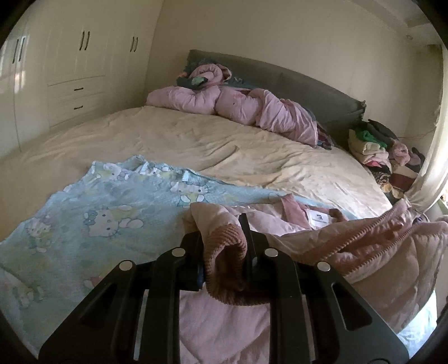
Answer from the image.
**Question:** So how far is the bed at <174, 140> from the spot at <83, 119> in feet? Roughly is fine. Number only.
**Answer:** 5

**Question:** So how far is the spot at <198, 53> from the spot at <158, 38> in feet? Roughly is fine. Number only.
**Answer:** 3

**Question:** So how far is the spot at <367, 153> from the spot at <256, 52> in feet? Roughly is fine. Number only.
**Answer:** 5

**Question:** So how far is the spot at <169, 80> from the spot at <275, 36> in feet? Roughly is fine. Number only.
**Answer:** 5

**Question:** Which one is closer to the lens, the spot at <198, 53> or the bed at <174, 140>, in this image?
**Answer:** bed at <174, 140>

